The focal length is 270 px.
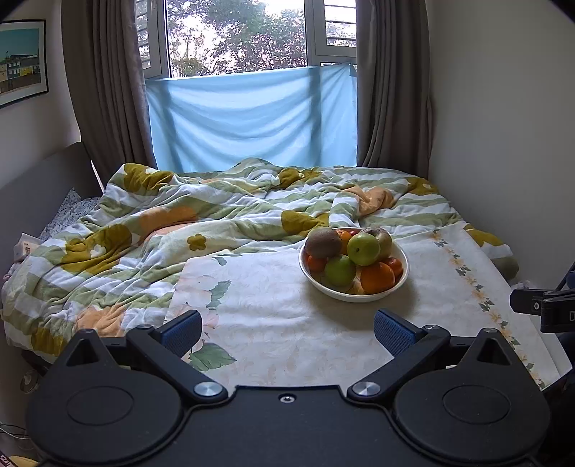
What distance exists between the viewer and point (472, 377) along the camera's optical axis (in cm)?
5.7

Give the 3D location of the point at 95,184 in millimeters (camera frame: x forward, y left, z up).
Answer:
(1330, 1207, 420)

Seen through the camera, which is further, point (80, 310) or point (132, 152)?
point (132, 152)

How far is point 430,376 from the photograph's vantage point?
6.2 centimetres

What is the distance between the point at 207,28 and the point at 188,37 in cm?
12.6

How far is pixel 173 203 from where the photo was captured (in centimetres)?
95.9

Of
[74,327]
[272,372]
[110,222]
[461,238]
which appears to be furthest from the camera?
[110,222]

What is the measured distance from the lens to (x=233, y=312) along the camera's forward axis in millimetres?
416

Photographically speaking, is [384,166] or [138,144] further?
[384,166]

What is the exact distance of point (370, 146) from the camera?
146.5 cm

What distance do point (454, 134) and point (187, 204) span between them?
1308mm

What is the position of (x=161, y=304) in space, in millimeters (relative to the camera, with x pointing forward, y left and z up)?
(660, 341, -146)

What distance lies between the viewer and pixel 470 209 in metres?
1.07

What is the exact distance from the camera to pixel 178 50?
118.6 cm

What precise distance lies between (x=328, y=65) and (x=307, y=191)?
2.802ft

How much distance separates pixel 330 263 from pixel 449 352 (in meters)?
0.35

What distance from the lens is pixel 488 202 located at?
929mm

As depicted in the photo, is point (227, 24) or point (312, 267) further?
point (227, 24)

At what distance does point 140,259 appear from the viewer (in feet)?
2.80

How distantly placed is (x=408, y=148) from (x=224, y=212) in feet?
3.85

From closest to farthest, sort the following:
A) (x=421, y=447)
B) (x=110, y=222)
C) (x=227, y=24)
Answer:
(x=421, y=447), (x=110, y=222), (x=227, y=24)

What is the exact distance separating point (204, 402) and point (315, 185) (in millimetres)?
1212

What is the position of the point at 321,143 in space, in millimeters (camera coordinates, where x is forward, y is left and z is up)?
(1594, -216, 682)
